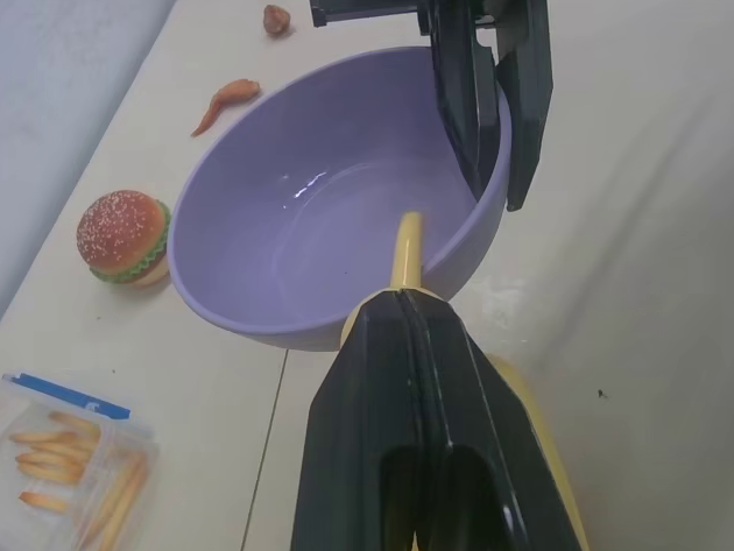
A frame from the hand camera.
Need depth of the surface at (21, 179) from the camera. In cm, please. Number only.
51.7
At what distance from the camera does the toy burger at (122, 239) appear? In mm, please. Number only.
361
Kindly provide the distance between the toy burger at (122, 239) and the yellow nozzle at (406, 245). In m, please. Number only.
0.320
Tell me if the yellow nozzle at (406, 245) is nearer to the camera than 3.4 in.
no
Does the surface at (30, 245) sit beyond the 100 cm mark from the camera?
no
